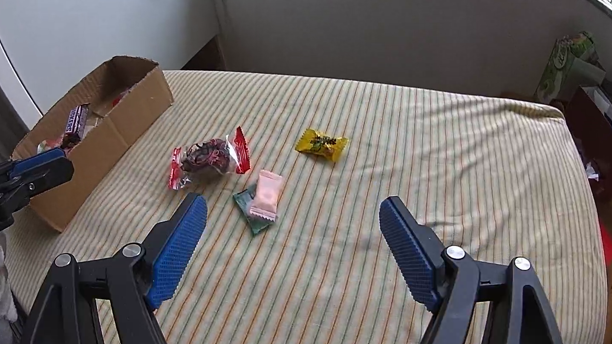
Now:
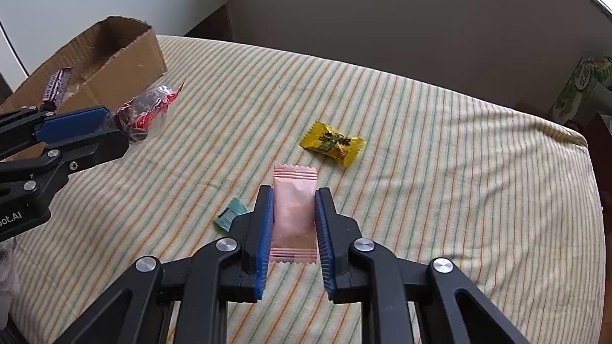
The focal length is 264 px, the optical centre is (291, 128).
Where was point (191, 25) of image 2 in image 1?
[186, 59]
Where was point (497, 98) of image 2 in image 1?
[481, 91]
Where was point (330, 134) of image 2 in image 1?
[318, 137]
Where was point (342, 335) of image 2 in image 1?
[348, 296]
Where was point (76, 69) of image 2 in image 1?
[90, 105]
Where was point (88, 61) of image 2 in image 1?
[98, 98]
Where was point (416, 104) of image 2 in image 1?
[391, 104]
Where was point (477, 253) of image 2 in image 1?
[459, 219]
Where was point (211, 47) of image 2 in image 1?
[210, 77]
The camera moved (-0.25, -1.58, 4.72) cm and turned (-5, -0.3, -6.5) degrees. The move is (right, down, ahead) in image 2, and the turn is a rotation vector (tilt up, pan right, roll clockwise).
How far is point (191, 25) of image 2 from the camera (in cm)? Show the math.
Same point in image 1: (186, 59)
Lens distortion: too large to triangulate
Estimated depth ≈ 64.3 cm
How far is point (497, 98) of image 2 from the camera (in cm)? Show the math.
Same point in image 1: (481, 91)
Lens distortion: too large to triangulate
Estimated depth ≈ 60.1 cm
